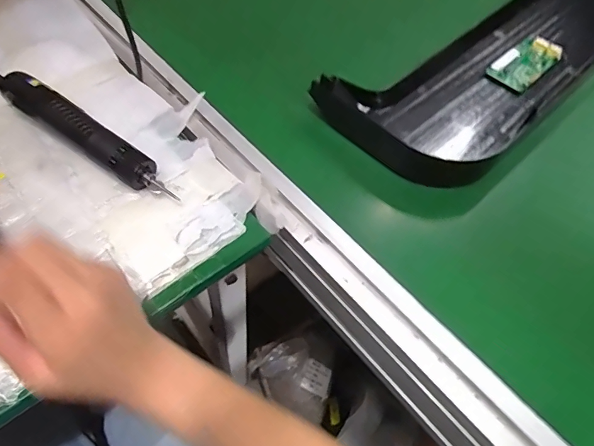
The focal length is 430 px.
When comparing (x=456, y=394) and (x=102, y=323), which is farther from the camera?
(x=456, y=394)

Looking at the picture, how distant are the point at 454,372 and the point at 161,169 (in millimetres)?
316

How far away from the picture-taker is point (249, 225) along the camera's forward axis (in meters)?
0.397

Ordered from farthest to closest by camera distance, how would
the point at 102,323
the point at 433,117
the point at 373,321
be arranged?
1. the point at 433,117
2. the point at 373,321
3. the point at 102,323

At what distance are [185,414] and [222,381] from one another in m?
0.031

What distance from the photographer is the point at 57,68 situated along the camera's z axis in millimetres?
477

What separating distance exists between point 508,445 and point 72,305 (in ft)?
1.078

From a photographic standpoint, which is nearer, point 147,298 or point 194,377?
point 194,377

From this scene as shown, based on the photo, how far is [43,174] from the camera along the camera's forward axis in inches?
15.49

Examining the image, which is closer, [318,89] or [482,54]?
[318,89]

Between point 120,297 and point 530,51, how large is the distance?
555 mm

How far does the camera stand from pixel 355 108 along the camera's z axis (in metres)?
0.471

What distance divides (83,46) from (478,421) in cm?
56.0

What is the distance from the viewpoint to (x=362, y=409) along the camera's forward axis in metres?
0.888

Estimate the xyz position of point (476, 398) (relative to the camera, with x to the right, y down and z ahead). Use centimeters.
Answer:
(13.7, 13.7, 35.2)

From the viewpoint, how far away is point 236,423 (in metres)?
0.279

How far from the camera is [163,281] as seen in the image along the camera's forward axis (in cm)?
35.8

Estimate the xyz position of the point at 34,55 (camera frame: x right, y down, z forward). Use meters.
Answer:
(-0.312, -0.198, 0.478)

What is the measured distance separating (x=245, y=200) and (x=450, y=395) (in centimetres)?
23.8

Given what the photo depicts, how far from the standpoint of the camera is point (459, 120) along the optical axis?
514 millimetres

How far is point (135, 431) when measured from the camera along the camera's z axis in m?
0.479

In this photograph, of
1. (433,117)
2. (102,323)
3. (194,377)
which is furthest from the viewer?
(433,117)

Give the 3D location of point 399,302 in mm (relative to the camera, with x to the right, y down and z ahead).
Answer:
(86, 68, 381)
